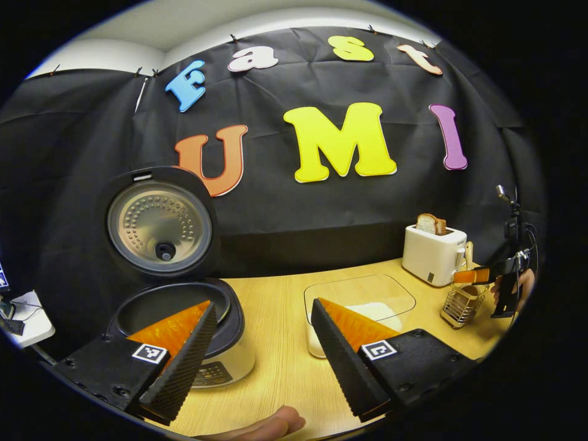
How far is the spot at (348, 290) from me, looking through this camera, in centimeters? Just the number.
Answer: 49
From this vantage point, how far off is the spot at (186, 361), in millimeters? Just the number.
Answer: 57
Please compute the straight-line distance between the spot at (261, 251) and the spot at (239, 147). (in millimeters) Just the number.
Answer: 405
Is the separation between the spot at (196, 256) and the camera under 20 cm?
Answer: no
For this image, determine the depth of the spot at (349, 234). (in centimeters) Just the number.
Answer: 60
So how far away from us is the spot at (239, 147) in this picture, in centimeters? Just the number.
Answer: 60
